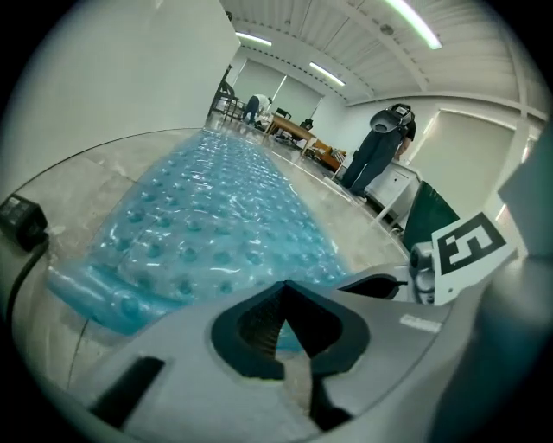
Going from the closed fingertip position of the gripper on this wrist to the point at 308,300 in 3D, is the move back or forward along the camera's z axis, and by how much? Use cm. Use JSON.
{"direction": "back", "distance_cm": 3.3}

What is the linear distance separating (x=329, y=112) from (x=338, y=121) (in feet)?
1.740

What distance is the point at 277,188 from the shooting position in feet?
1.363

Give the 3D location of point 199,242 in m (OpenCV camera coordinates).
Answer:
(-0.105, 0.030, 0.152)

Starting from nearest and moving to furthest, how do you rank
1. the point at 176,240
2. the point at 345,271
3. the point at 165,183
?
the point at 176,240, the point at 165,183, the point at 345,271

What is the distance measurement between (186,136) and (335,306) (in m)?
0.671

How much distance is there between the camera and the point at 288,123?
2.051 m

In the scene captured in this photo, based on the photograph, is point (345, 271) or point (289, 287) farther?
point (345, 271)

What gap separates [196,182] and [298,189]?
38.7 cm

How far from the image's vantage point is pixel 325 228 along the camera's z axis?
36.7 cm

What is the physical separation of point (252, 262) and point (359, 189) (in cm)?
189.9

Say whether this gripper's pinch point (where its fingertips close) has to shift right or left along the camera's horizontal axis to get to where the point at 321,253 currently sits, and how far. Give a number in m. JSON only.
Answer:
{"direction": "right", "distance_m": 0.081}

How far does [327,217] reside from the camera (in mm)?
443

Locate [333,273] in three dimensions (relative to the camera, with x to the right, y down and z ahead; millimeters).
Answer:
(106, 107, 235)

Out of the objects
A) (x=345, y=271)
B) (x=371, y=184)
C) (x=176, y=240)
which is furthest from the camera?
(x=371, y=184)

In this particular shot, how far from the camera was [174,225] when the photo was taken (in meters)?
0.148

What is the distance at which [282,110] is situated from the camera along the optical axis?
3953 mm

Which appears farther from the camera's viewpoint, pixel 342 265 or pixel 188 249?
pixel 342 265

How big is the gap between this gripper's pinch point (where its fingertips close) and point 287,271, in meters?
0.084

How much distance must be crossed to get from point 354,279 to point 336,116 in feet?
20.952

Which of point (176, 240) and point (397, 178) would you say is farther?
point (397, 178)

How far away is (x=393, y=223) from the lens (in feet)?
5.322

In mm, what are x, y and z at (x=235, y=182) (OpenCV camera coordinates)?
(-112, -92, 311)

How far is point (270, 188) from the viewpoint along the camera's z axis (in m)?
0.388

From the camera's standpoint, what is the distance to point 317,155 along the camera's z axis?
3593mm

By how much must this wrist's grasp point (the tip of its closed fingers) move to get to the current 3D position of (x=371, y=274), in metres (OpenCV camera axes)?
(0.110, 0.018, 0.030)

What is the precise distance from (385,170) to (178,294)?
2463mm
